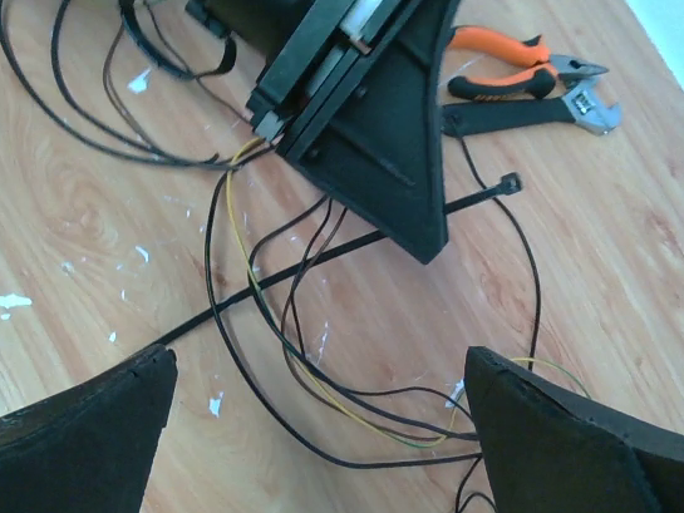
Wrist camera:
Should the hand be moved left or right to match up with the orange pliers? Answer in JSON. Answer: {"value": "right"}
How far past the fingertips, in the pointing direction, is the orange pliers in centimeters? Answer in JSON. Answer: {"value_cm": 28.2}
